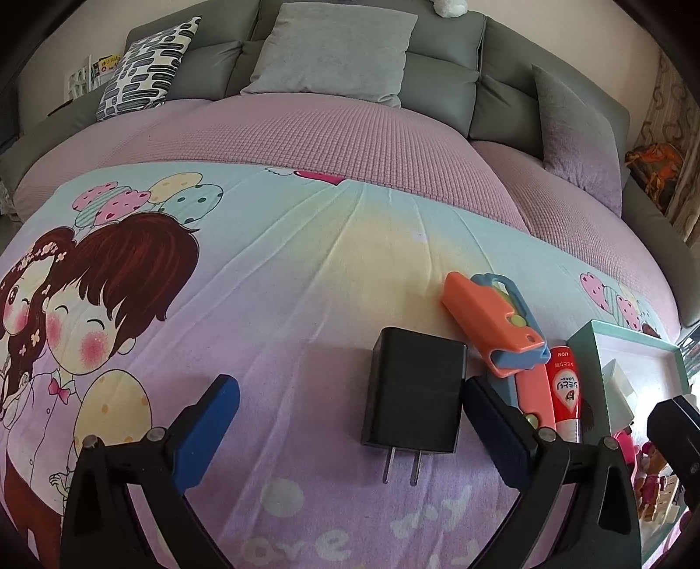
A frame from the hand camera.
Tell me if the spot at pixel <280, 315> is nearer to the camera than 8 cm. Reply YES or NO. NO.
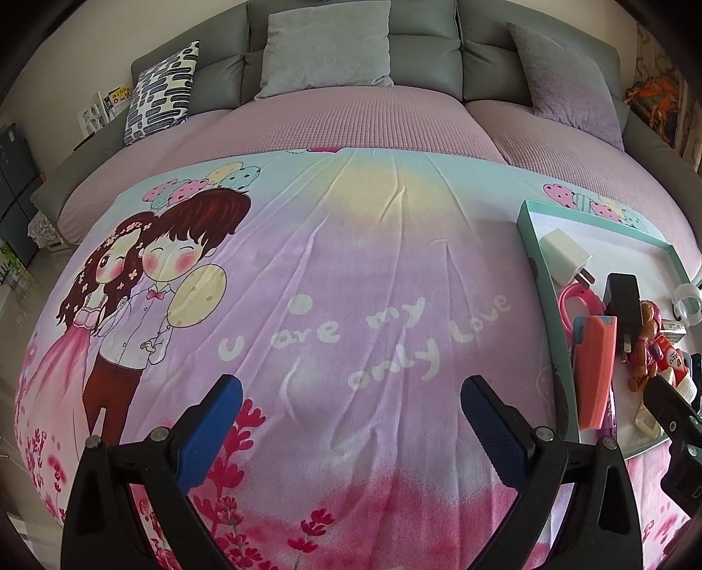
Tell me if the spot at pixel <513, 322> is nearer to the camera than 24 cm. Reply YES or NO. YES.
